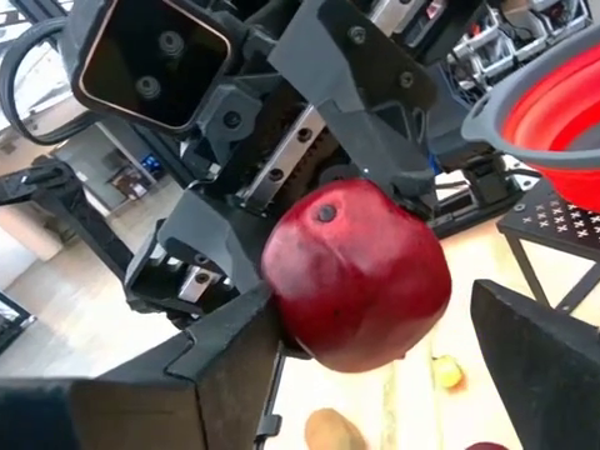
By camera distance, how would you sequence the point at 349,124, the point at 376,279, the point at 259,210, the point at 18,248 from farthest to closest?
the point at 18,248 → the point at 259,210 → the point at 349,124 → the point at 376,279

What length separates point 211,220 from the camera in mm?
146

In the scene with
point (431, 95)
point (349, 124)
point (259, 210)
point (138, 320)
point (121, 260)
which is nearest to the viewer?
point (349, 124)

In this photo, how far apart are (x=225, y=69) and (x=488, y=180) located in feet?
1.53

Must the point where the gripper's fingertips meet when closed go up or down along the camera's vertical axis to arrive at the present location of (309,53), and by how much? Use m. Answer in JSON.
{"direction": "up", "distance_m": 0.071}

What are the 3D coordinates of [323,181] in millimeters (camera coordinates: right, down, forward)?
(10, -18, 171)

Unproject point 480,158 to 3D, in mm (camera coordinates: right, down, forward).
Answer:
(238, -88, 511)

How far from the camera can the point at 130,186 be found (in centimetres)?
523.4

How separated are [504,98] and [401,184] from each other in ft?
0.90

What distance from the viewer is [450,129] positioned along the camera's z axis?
491 mm

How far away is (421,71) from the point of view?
135 mm

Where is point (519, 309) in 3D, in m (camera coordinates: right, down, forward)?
(0.046, 0.018, 0.081)

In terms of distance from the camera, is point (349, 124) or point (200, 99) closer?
point (349, 124)

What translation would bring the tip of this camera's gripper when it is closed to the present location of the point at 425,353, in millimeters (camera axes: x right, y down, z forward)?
(124, 127, 341)

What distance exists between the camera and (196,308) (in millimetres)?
189

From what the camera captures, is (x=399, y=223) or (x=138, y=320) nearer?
(x=399, y=223)

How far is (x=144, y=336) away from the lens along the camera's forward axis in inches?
121.66

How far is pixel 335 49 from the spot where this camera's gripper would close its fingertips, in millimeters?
72

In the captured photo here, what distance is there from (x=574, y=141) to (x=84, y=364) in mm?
3815

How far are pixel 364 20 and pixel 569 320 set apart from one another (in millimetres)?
100

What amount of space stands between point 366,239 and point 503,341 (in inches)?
1.49

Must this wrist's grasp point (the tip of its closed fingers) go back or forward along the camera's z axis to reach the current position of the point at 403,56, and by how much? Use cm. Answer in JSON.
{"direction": "forward", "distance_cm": 2.3}

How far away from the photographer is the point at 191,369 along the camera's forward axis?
6.2 centimetres

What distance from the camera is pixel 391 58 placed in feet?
0.43

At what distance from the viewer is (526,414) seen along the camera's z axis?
7.7 cm

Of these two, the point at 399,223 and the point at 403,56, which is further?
the point at 403,56

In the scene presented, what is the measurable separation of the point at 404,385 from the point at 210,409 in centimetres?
41.9
